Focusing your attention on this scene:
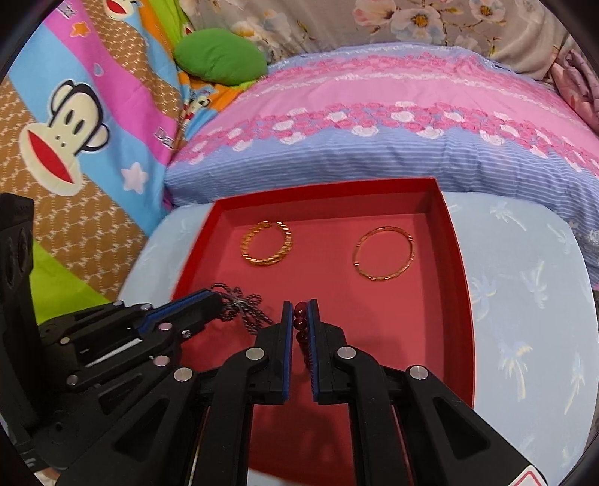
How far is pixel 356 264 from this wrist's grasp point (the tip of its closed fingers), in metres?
0.10

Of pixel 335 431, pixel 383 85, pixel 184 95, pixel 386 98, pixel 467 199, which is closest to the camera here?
pixel 335 431

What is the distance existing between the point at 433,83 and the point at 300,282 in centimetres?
51.7

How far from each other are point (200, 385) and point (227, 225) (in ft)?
0.76

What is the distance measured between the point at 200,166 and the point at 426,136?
359 mm

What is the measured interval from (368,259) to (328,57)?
0.85 meters

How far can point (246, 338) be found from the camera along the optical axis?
0.20 metres

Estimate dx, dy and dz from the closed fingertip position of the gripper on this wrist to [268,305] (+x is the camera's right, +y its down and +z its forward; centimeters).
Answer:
(-3.1, 1.4, 8.5)

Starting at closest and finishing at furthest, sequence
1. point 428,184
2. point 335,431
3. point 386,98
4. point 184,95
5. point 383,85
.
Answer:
1. point 335,431
2. point 428,184
3. point 386,98
4. point 383,85
5. point 184,95

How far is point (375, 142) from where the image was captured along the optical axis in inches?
10.24

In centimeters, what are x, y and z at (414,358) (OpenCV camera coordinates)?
(8.7, 8.1, 14.9)

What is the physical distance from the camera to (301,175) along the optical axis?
12.22 inches

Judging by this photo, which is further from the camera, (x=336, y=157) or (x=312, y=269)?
(x=336, y=157)

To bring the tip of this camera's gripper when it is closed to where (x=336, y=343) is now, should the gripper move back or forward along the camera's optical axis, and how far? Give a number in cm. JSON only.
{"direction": "back", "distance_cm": 4.3}

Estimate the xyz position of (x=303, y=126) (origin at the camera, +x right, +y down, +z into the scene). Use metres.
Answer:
(0.004, -0.199, 0.331)

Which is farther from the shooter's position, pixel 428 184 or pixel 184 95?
pixel 184 95

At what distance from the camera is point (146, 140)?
1.152 ft

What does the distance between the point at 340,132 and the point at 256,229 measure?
17.9 centimetres

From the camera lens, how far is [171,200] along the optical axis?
0.44 m

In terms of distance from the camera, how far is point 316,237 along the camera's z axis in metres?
0.24

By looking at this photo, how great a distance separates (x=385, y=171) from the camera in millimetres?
266

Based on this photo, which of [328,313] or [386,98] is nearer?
[328,313]

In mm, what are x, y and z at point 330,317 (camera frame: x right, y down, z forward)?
(25, 56, 190)

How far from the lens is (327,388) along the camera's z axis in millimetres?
66

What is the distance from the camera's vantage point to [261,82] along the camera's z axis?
0.62 m

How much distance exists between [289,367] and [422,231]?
0.19 meters

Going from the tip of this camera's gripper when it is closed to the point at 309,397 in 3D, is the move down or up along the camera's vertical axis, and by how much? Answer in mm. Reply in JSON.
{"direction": "down", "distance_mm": 76}
